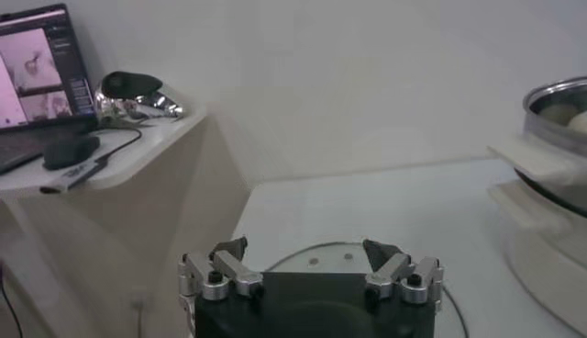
<question>Looking at this photo, what's the depth of the spot at pixel (399, 174)?
[A] 114.6cm [B] 194.2cm [C] 39.9cm [D] 67.6cm</question>
<answer>[D] 67.6cm</answer>
<question>What distance is the spot at pixel (171, 235) from the camera at?
[A] 87.2cm [B] 182.6cm [C] 801.6cm [D] 382.6cm</question>
<answer>[A] 87.2cm</answer>
<question>How much distance separates the camera from the spot at pixel (428, 134)?
[A] 135.8cm [B] 275.8cm [C] 66.8cm</question>
<answer>[C] 66.8cm</answer>
<question>What is the depth value of the spot at pixel (138, 234)?
[A] 155.2cm [B] 272.4cm [C] 88.5cm</question>
<answer>[C] 88.5cm</answer>
